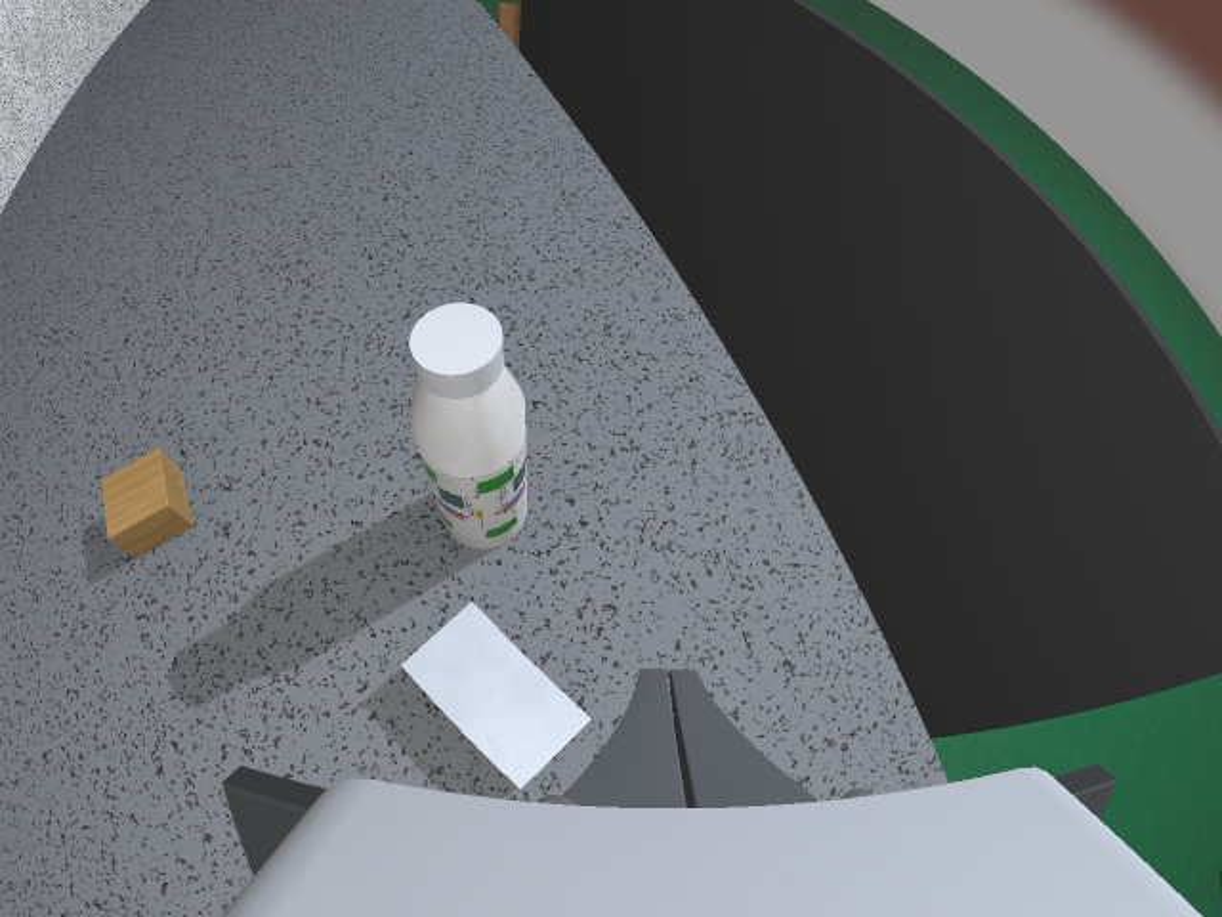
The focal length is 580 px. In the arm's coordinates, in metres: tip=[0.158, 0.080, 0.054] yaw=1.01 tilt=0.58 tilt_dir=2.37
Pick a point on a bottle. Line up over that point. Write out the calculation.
Bottle: at (470, 425)
Spot straight below the gripper: (602, 711)
Offset right in the image: about -0.061 m
Offset up in the image: about 0.082 m
Image right, in the arm's axes = (cos(yaw), sin(yaw)) = (cos(1.01), sin(1.01)) = (0.532, 0.847)
Image up, in the arm's axes = (-sin(yaw), cos(yaw)) = (-0.847, 0.532)
Move = offset right * image right + offset up * image up = -0.061 * (0.532, 0.847) + 0.082 * (-0.847, 0.532) = (-0.102, -0.008) m
Goal = tip + move = (0.158, 0.080) + (-0.102, -0.008) = (0.056, 0.072) m
Length of the move = sqrt((-0.102)^2 + (-0.008)^2) = 0.102 m
Already lined up (within 0.02 m)? 0.102 >= 0.02, so no
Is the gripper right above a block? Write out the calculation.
Block: at (495, 694)
Spot straight below the gripper: (602, 711)
Offset right in the image: about -0.049 m
Offset up in the image: about 0.002 m
Image right, in the arm's axes = (cos(yaw), sin(yaw)) = (cos(1.01), sin(1.01)) = (0.532, 0.847)
Image up, in the arm's axes = (-sin(yaw), cos(yaw)) = (-0.847, 0.532)
Move = offset right * image right + offset up * image up = -0.049 * (0.532, 0.847) + 0.002 * (-0.847, 0.532) = (-0.028, -0.040) m
Goal = tip + move = (0.158, 0.080) + (-0.028, -0.040) = (0.130, 0.040) m
Length of the move = sqrt((-0.028)^2 + (-0.040)^2) = 0.049 m
Lined up (within 0.02 m)? 0.049 >= 0.02, so no
